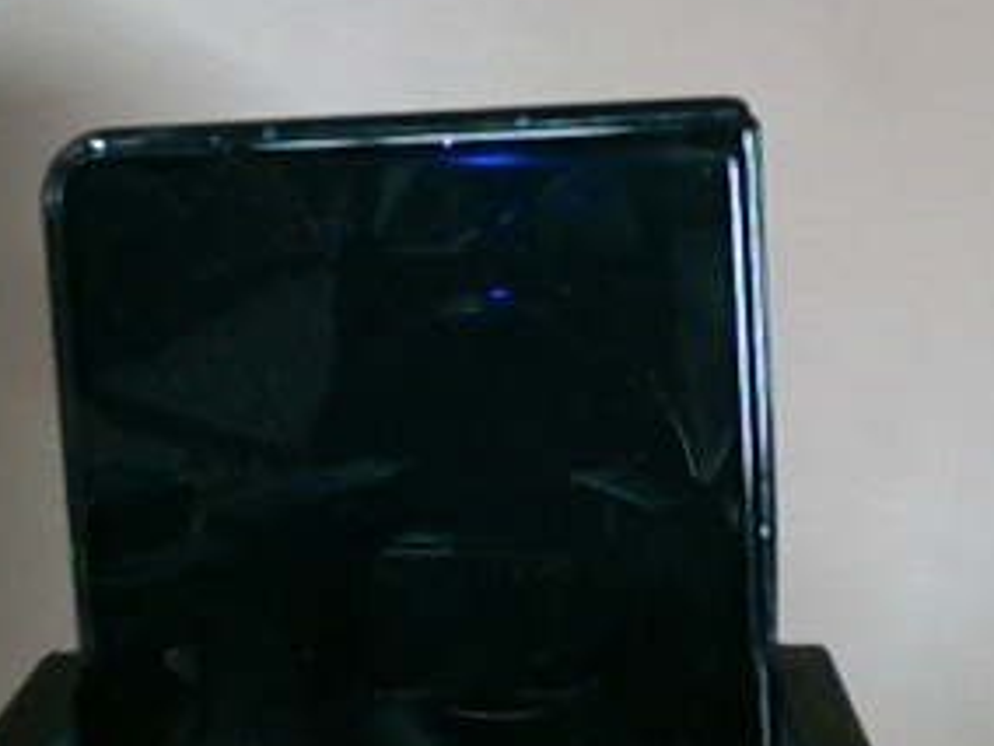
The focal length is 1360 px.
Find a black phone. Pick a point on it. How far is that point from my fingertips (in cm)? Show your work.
Where the fingertips would meet: pixel (440, 696), depth ≈ 16.4 cm
Black phone: pixel (418, 397), depth ≈ 13.3 cm
Ahead = object depth - fingertip depth = 13.3 - 16.4 = -3.1 cm
Right of the fingertips ≈ 0.0 cm
Down from the fingertips ≈ -4.1 cm
Straight-line distance = sqrt(ahead^2 + right^2 + down^2) = sqrt((-3.1)^2 + 0.0^2 + (-4.1)^2) = 5.1 cm
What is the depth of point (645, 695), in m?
0.135
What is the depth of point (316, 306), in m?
0.133
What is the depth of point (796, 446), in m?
0.319
